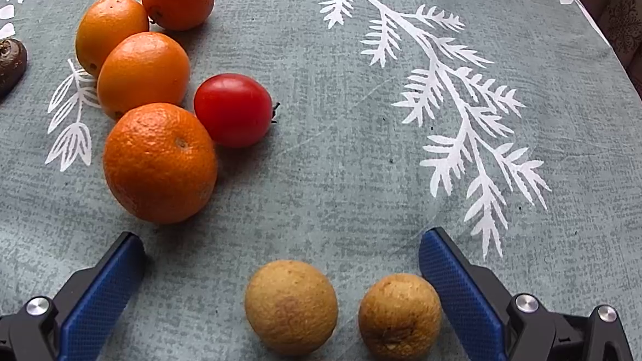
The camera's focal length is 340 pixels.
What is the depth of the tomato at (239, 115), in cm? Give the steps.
Actual span: about 2.8 cm
Edge pixels: (212, 76), (257, 140)
Apparent span = sqrt((257 - 212)^2 + (140 - 76)^2) = 78 px
Depth = focal length * actual span / apparent span = 340 * 2.8 / 78 = 12.2 cm
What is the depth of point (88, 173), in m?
0.125
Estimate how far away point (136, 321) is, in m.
0.092
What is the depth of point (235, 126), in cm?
11.7
